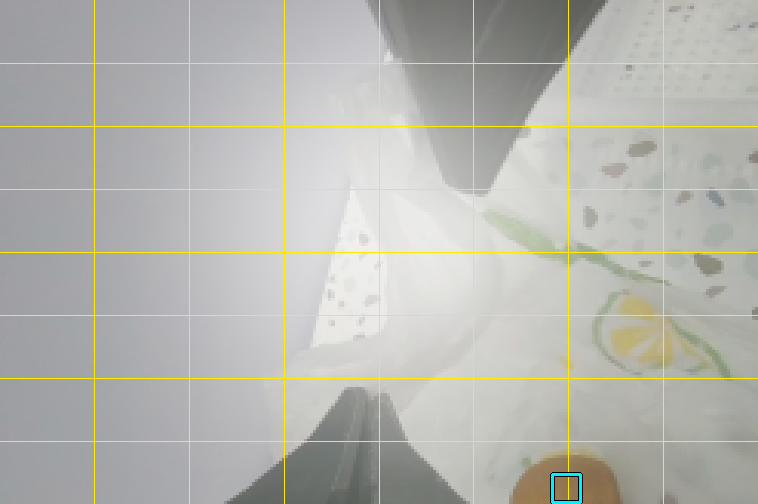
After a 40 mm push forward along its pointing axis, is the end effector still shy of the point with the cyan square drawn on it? Yes.
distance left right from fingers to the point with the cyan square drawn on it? Right 109 mm.
